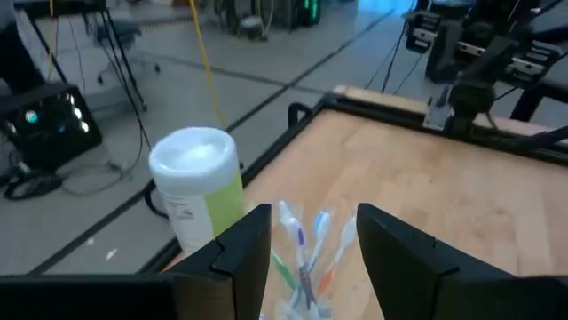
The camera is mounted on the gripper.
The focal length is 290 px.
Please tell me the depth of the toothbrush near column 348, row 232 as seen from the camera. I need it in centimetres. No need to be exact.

50 centimetres

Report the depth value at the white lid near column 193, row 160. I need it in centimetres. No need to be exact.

33 centimetres

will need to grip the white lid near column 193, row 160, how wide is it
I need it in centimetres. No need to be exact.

10 centimetres

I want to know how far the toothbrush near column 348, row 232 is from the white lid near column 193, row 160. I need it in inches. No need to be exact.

12 inches

